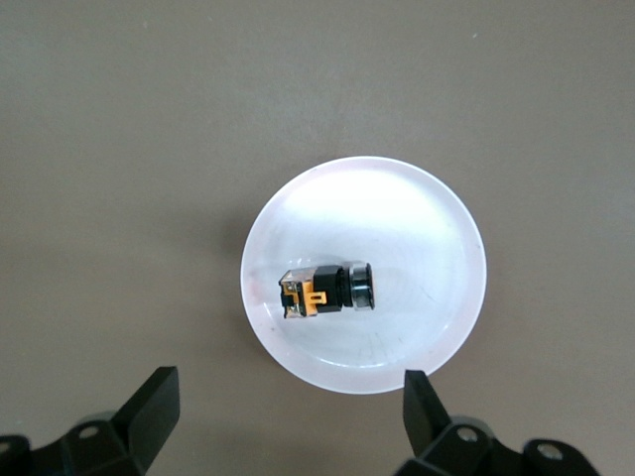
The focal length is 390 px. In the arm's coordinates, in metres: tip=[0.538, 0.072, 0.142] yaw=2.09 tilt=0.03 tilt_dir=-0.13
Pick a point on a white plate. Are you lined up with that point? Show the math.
White plate: at (375, 210)
Where the gripper would land: (305, 301)
Offset right in the image ≈ 0.054 m
Offset up in the image ≈ 0.062 m
Image right, in the arm's axes = (cos(yaw), sin(yaw)) = (cos(2.09), sin(2.09)) = (-0.496, 0.868)
Image up, in the arm's axes = (-sin(yaw), cos(yaw)) = (-0.868, -0.496)
Move = offset right · image right + offset up · image up = 0.054 · (-0.496, 0.868) + 0.062 · (-0.868, -0.496) = (-0.081, 0.016) m
Goal = tip + move = (0.538, 0.072) + (-0.081, 0.016) = (0.457, 0.088) m
Distance to move = √((-0.081)² + 0.016²) = 0.083 m
Lined up (within 0.02 m)? 0.083 ≥ 0.02, so no
